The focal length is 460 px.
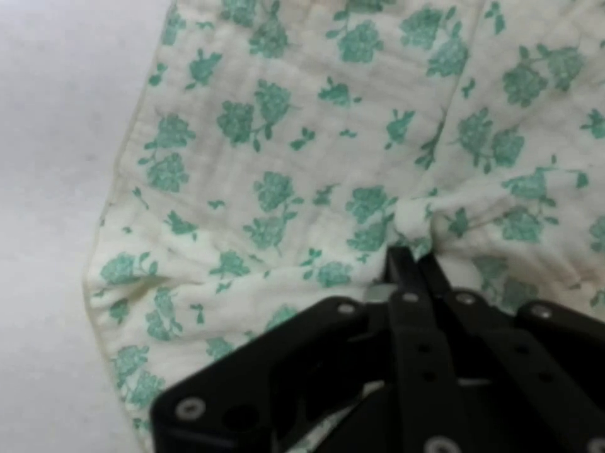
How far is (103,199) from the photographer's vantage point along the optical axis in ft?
0.57

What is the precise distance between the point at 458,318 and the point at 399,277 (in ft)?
0.10

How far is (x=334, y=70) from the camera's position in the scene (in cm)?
15.6

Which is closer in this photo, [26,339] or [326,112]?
[326,112]

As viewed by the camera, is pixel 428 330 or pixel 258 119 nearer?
pixel 428 330

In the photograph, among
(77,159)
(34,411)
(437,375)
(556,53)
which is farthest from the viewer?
(34,411)

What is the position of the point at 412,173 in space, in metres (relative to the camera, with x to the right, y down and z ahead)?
(0.038, -0.019, 0.159)

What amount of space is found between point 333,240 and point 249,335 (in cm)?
4.6

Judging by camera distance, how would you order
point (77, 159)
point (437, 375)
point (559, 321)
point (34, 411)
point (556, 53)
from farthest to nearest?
1. point (34, 411)
2. point (77, 159)
3. point (556, 53)
4. point (559, 321)
5. point (437, 375)

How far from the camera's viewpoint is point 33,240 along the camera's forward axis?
0.18 meters

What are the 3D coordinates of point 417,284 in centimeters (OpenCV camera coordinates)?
(3.5, 1.7, 13.7)

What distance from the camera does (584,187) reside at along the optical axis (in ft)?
0.48

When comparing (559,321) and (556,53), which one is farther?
(556,53)

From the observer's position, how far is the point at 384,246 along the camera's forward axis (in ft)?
0.52

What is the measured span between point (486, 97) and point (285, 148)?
0.230ft

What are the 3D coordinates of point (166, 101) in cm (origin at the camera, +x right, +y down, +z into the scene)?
(-4.7, -4.3, 16.3)

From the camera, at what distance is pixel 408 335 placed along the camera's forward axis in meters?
0.10

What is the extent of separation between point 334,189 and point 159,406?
0.320ft

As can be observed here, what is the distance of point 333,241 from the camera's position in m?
0.17

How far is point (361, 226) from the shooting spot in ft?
0.54

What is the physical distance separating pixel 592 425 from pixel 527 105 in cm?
11.2

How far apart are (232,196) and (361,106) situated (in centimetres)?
5.6

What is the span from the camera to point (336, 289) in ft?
0.53
